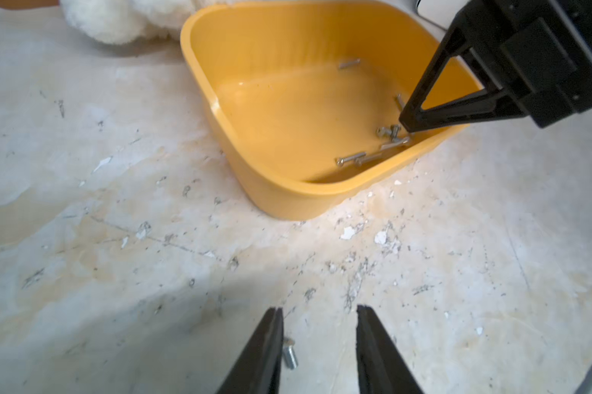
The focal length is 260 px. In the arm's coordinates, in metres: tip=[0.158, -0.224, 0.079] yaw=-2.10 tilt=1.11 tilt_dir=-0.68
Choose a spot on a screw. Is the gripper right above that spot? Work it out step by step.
Screw: pixel (342, 160)
Going straight down, the gripper lands at: (288, 335)
Gap right in the picture: about 0.034 m
Gap up in the picture: about 0.123 m
Picture right, in the arm's axes = (cos(yaw), sin(yaw)) = (cos(-2.10), sin(-2.10)) = (-0.505, -0.863)
Picture up, in the arm's axes = (-sin(yaw), cos(yaw)) = (0.863, -0.505)
Move = gap right * picture right + gap up * picture up = 0.034 * (-0.505, -0.863) + 0.123 * (0.863, -0.505) = (0.089, -0.091) m
Goal = tip + move = (0.158, -0.224) + (0.089, -0.091) = (0.247, -0.315) m
Length of the move = sqrt(0.089^2 + (-0.091)^2) = 0.127 m
Lined up (within 0.02 m)? 0.127 >= 0.02, so no
